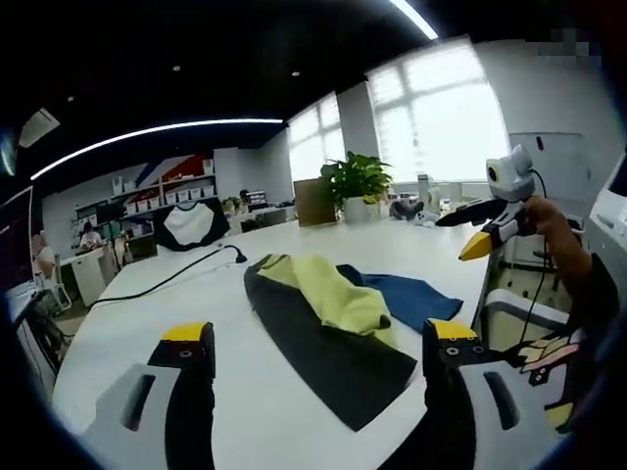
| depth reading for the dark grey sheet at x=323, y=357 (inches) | 8 |
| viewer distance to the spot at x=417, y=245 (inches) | 21 |
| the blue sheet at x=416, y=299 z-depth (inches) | 11 |
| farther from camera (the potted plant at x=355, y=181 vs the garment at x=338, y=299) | potted plant |
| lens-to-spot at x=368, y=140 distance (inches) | 105 |
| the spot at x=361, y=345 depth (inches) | 8 |
